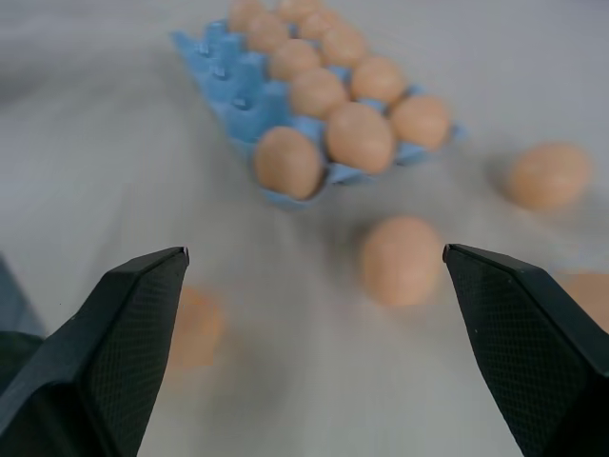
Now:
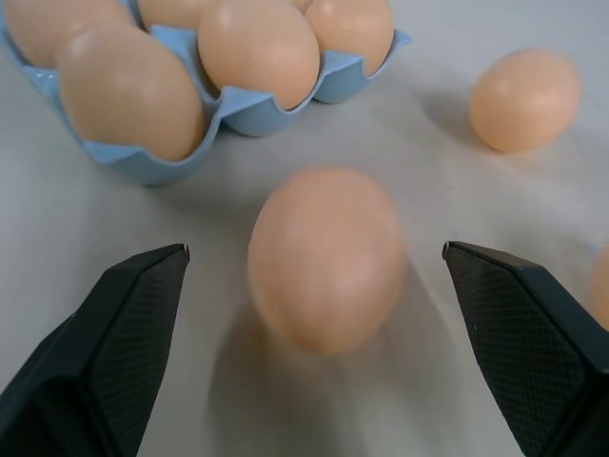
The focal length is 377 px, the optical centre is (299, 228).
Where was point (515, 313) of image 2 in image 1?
on the gripper
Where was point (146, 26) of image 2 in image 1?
[294, 106]
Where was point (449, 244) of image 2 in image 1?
on the gripper
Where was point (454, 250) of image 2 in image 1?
on the gripper
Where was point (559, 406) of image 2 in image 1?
on the gripper
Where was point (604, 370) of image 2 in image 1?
on the gripper
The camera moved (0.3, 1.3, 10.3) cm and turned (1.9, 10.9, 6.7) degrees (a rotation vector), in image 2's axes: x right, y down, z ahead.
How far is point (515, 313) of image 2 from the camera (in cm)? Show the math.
In image 1: it moves with the camera, so can't triangulate
Depth ≈ 7.1 cm
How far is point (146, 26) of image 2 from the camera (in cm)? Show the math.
In image 1: (294, 106)
Lens distortion: small
Corrected for the turn = (294, 106) rotated by (-1.9, -10.9, -6.7) degrees = (208, 123)
Disparity in y = 123 - 26 = 97 px
Pixels from centre = 123 - 228 = -105 px
Depth = (focal length · move down - pixels from centre · move ahead) / disparity = (377 · 1.3 - (-105) · 10.3) / 97 = (490.1 - (-1081.5)) / 97 = 1571.6 / 97 = 16.2 cm
